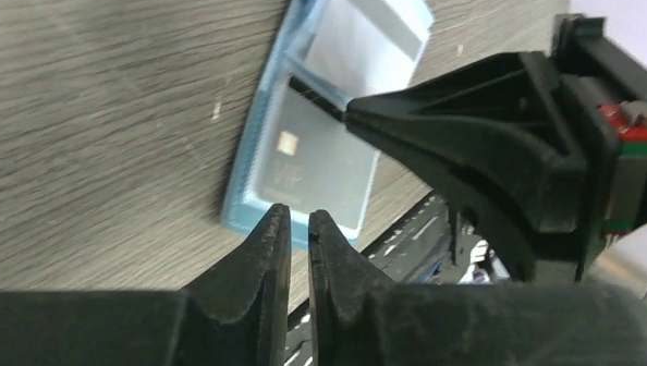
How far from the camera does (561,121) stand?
14.1cm

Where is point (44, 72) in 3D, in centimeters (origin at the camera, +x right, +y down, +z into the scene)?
(-7.7, -3.1, 12.5)

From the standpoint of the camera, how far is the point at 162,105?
158 mm

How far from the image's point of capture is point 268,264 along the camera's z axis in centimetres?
9.6

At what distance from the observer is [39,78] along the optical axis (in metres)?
0.125

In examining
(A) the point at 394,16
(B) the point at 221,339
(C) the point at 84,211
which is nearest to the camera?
(B) the point at 221,339

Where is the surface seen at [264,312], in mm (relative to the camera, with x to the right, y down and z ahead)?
(-9, 20, 72)

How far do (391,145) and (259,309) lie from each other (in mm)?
139

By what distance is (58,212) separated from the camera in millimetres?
137

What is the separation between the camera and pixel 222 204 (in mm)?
190

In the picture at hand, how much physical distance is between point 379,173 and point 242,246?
190 mm

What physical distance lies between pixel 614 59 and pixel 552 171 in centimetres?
5.8

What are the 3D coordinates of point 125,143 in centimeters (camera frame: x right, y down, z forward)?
(-6.4, -1.3, 15.0)

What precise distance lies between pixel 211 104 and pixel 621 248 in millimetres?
136

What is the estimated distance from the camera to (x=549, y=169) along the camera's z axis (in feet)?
0.410

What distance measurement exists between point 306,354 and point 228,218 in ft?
0.371

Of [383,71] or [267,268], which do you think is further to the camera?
[383,71]

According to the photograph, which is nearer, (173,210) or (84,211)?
(84,211)

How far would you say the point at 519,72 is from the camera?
0.594 feet

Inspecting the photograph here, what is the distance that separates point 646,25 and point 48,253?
686 millimetres

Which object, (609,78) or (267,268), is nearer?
(267,268)

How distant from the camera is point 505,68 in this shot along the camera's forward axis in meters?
0.196

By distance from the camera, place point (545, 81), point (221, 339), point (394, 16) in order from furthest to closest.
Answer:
point (394, 16)
point (545, 81)
point (221, 339)
